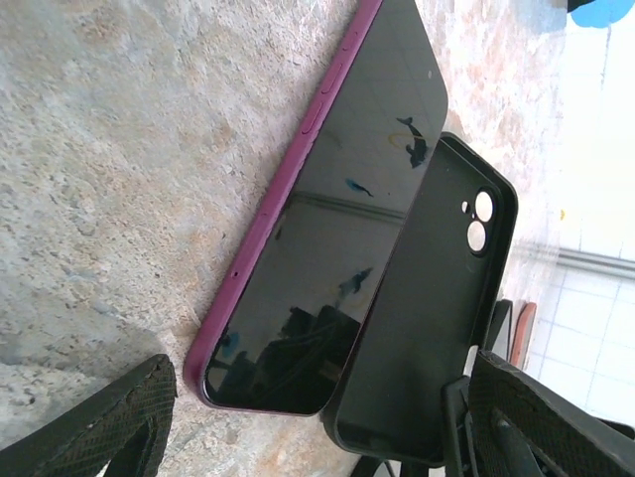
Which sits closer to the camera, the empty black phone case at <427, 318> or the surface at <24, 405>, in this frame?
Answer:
surface at <24, 405>
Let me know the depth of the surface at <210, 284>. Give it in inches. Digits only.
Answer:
4.1
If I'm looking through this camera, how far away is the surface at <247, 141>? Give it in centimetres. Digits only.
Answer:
10.3
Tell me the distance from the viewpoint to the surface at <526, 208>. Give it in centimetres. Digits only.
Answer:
43.1
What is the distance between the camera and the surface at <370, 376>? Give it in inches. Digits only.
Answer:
6.7
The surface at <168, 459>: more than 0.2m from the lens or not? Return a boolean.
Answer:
False
